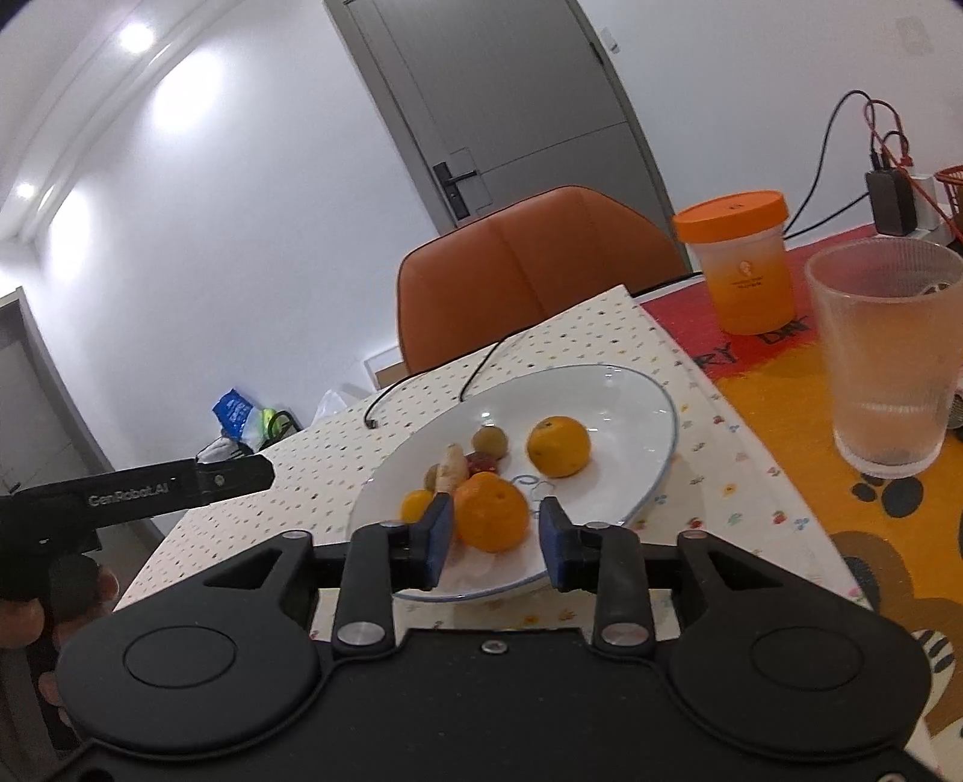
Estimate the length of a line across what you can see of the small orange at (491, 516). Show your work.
True size ~ 4.3 cm
Edge pixels: (491, 473), (491, 553)
Size in pixels = 553 - 473 = 80 px
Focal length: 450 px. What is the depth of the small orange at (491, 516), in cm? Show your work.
Depth = focal length * true size / size in pixels = 450 * 4.3 / 80 = 24.2 cm
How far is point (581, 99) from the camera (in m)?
1.40
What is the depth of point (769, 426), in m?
0.23
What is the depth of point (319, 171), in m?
1.54
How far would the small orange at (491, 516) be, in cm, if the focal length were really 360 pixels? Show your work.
Depth = focal length * true size / size in pixels = 360 * 4.3 / 80 = 19.4 cm
